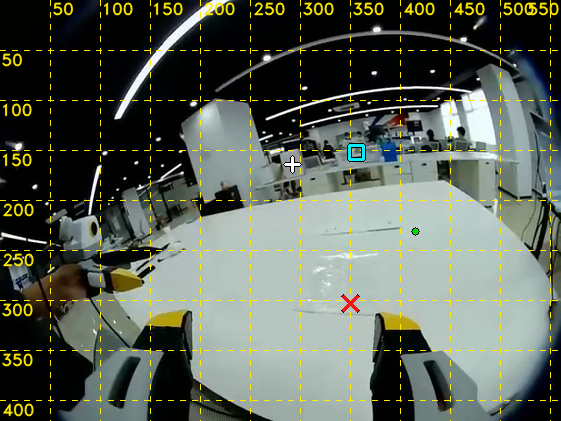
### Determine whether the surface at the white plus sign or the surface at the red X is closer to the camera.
The surface at the red X.

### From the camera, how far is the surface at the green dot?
Roughly 47 centimeters.

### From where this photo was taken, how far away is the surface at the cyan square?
Roughly 242 centimeters.

